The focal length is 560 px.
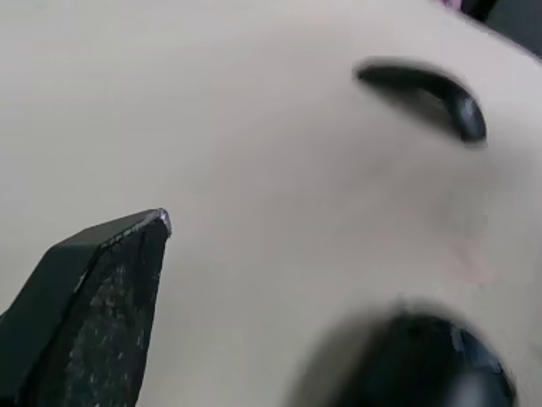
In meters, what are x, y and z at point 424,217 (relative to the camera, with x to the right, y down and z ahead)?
(0.086, 0.008, 0.310)

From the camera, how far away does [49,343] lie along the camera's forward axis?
6.2 centimetres

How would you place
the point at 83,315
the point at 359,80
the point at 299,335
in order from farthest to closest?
1. the point at 359,80
2. the point at 299,335
3. the point at 83,315

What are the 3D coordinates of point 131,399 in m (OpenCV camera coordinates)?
(-0.020, 0.029, 0.086)

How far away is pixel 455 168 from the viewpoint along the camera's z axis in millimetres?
367

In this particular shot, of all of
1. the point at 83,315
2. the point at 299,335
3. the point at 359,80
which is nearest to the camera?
the point at 83,315

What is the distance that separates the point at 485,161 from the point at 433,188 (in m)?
0.078

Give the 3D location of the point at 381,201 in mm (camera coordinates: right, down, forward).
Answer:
(61, -1, 307)

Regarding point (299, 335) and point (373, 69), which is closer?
point (299, 335)

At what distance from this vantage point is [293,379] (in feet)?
0.671

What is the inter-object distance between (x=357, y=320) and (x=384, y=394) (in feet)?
0.179

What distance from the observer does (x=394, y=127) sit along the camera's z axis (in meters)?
0.385

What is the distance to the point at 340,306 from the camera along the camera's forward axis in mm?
237

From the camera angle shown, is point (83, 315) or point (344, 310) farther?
point (344, 310)

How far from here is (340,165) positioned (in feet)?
1.053

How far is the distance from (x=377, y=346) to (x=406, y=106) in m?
0.259

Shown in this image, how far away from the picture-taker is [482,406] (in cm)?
19.0

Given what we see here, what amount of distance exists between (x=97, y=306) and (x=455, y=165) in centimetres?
33.4

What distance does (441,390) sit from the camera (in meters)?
0.185

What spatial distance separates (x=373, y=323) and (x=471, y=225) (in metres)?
0.116

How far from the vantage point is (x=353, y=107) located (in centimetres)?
38.8

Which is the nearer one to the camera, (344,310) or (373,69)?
(344,310)
